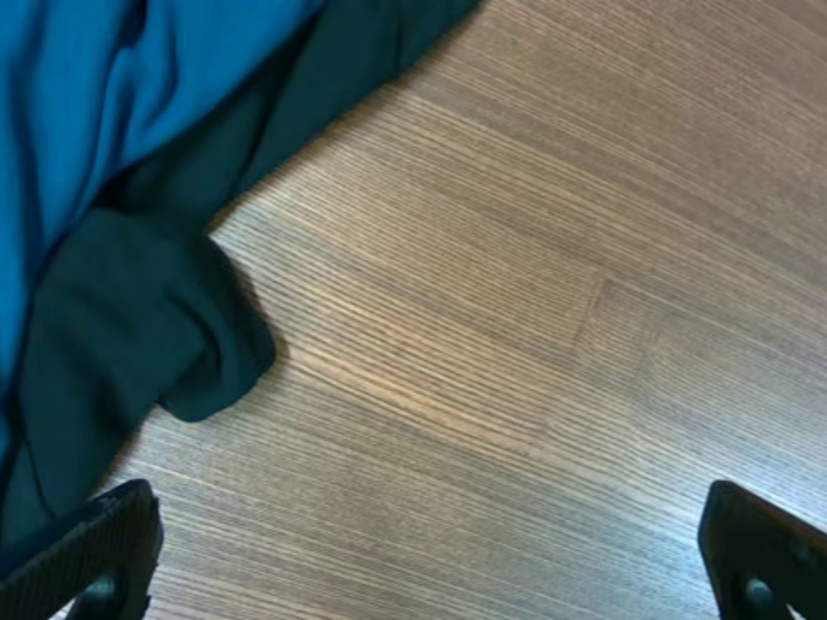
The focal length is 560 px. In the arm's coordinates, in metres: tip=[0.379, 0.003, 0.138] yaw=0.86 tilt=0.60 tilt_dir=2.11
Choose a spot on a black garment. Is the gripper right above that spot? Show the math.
Black garment: at (149, 334)
Spot straight below the gripper: (359, 425)
Error right in the image: about -0.076 m
Error up in the image: about 0.035 m
Image right, in the arm's axes = (cos(yaw), sin(yaw)) = (cos(0.86), sin(0.86)) = (0.652, 0.758)
Image up, in the arm's axes = (-sin(yaw), cos(yaw)) = (-0.758, 0.652)
Move = error right * image right + error up * image up = -0.076 * (0.652, 0.758) + 0.035 * (-0.758, 0.652) = (-0.076, -0.035) m
Target = tip + move = (0.379, 0.003) + (-0.076, -0.035) = (0.303, -0.032) m
Distance to move = sqrt((-0.076)^2 + (-0.035)^2) = 0.084 m
Lined up (within 0.02 m)? 0.084 >= 0.02, so no
